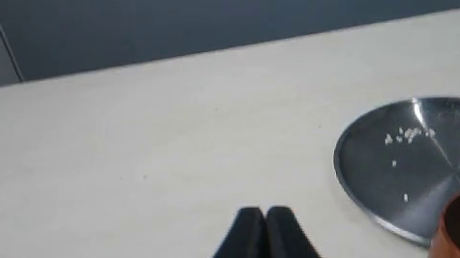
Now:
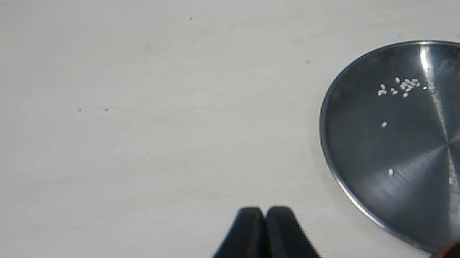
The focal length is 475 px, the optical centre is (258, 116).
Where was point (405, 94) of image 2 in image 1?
[409, 139]
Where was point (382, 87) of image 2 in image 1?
[387, 136]
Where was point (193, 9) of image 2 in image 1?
[216, 101]
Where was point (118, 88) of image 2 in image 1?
[153, 160]
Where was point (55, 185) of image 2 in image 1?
[97, 234]
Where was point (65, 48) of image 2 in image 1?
[108, 137]
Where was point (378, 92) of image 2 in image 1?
[384, 140]
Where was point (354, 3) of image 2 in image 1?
[355, 85]
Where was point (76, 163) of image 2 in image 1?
[116, 216]
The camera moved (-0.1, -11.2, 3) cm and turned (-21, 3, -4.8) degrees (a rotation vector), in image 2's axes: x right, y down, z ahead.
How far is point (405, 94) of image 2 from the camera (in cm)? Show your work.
Same point in image 1: (409, 139)
Lens distortion: small
Corrected for the turn = (409, 139) rotated by (21, -3, 4.8) degrees = (393, -27)
Parallax in y = -27 − 94 = -121 px
Pixels from centre = -27 − 116 = -143 px
Depth = (focal length × move down − pixels from centre × move ahead) ÷ parallax = (475 × (-11.2) − (-143) × 3) ÷ (-121) = (-5320 − (-429)) ÷ (-121) = -4891 ÷ (-121) = 40.4 cm
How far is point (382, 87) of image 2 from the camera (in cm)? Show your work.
Same point in image 1: (387, 136)
Lens distortion: small
Corrected for the turn = (387, 136) rotated by (21, -3, 4.8) degrees = (371, -32)
Parallax in y = -32 − 87 = -119 px
Pixels from centre = -32 − 116 = -148 px
Depth = (focal length × move down − pixels from centre × move ahead) ÷ parallax = (475 × (-11.2) − (-148) × 3) ÷ (-119) = (-5320 − (-444)) ÷ (-119) = -4876 ÷ (-119) = 41.0 cm
